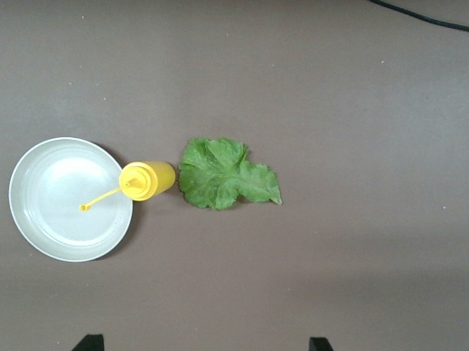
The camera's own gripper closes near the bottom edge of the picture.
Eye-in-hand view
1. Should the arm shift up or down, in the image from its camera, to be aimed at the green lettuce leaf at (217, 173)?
Up.
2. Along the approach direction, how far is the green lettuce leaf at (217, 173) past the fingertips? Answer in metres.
0.398 m.
